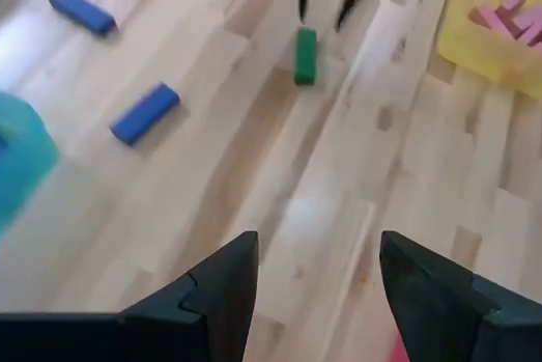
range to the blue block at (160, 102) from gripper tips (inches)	12.2
